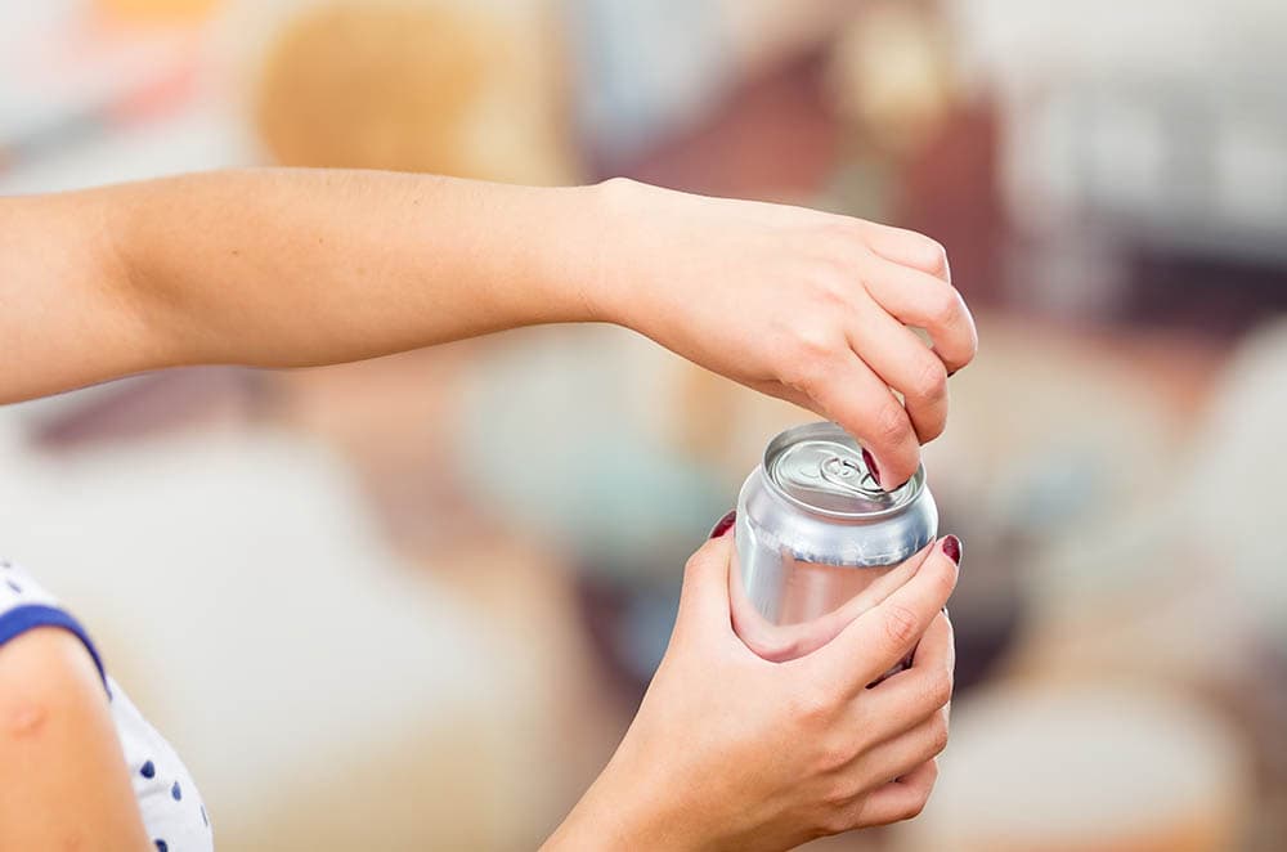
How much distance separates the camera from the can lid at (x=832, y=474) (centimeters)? 72.5 cm.
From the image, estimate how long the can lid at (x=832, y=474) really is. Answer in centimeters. 5.2 cm.
